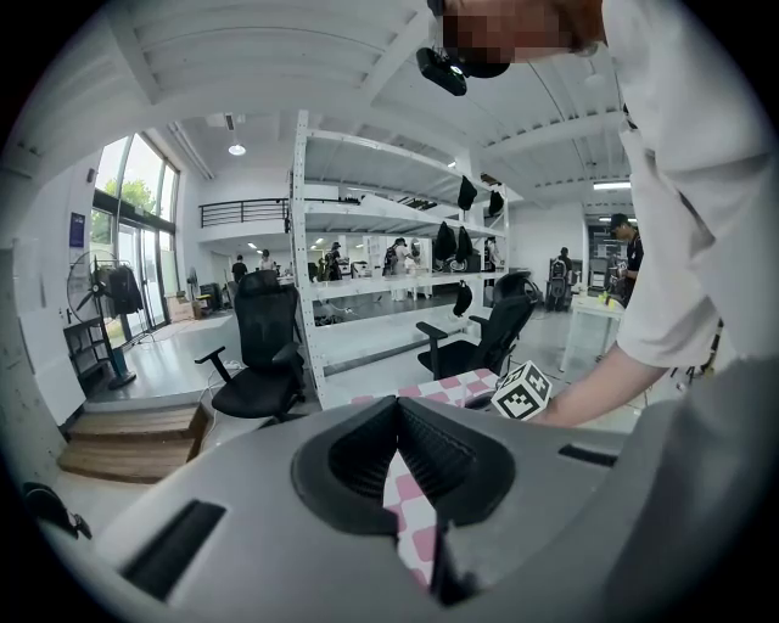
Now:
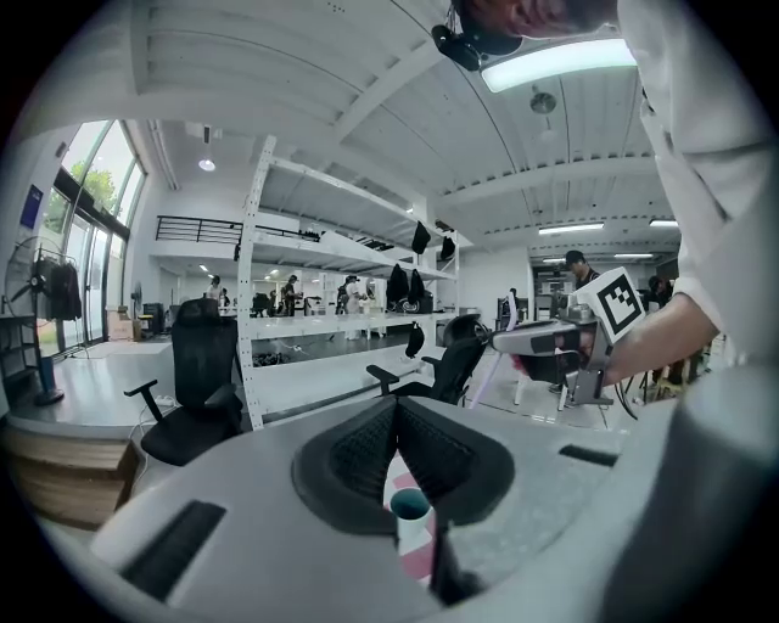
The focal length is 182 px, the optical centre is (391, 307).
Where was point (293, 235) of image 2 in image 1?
[335, 202]
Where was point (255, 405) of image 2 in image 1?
[317, 358]
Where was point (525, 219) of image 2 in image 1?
[578, 172]
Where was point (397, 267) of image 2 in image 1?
[444, 225]
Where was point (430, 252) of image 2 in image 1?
[477, 208]
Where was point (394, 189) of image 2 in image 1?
[433, 143]
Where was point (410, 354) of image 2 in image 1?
[458, 313]
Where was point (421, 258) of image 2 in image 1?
[468, 215]
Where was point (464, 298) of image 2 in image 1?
[515, 257]
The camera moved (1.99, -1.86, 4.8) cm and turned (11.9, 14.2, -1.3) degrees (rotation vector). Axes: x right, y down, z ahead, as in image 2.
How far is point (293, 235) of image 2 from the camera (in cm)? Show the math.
Match in image 1: (335, 202)
Lens distortion: too large to triangulate
Estimated depth ≈ 567.4 cm
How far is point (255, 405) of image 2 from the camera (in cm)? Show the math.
Match in image 1: (317, 358)
Lens distortion: too large to triangulate
Estimated depth ≈ 65.7 cm
